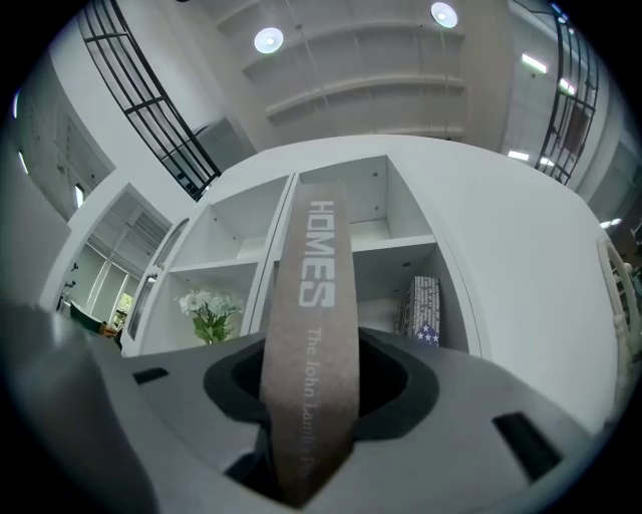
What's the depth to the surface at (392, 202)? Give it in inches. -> The depth is 15.6 inches.
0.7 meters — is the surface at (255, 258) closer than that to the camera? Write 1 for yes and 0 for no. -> 1
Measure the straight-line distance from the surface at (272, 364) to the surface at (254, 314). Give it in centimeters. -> It comes to 16.3 centimeters.
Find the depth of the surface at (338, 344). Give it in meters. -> Somewhere near 0.069 meters.
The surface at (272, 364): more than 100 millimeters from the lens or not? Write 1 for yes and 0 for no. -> 0
